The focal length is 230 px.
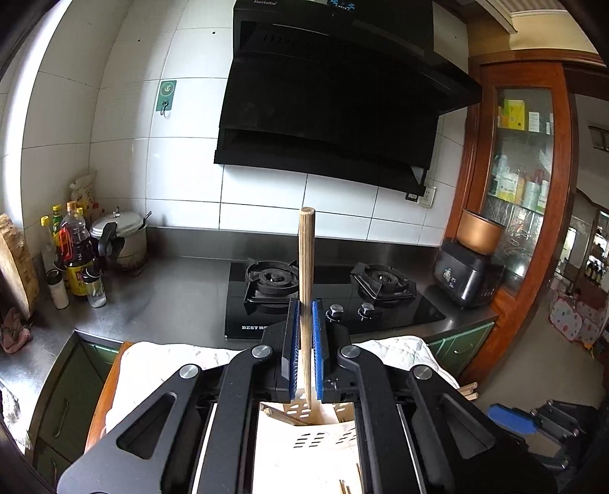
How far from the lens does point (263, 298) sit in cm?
69.7

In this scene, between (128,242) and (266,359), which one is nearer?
(266,359)

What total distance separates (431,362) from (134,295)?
874mm

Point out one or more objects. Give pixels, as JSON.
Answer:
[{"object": "upright chopstick", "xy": [306, 266]}]

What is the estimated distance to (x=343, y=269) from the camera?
3.361 feet

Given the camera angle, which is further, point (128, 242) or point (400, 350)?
point (128, 242)

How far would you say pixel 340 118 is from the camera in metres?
0.76

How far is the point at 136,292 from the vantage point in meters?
0.59

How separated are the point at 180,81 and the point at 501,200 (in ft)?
5.10

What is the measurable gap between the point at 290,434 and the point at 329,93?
932mm

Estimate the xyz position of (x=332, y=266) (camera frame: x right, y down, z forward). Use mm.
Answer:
(115, 91, 1036)

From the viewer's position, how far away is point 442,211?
114.0 centimetres

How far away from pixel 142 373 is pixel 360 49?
1.02 meters

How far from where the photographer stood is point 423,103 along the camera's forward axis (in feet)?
2.54

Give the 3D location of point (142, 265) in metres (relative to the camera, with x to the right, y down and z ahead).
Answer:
(-0.627, 0.075, 0.732)

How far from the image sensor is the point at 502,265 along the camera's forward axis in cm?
73.7

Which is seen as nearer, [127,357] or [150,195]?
[127,357]

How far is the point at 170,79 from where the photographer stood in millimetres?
626
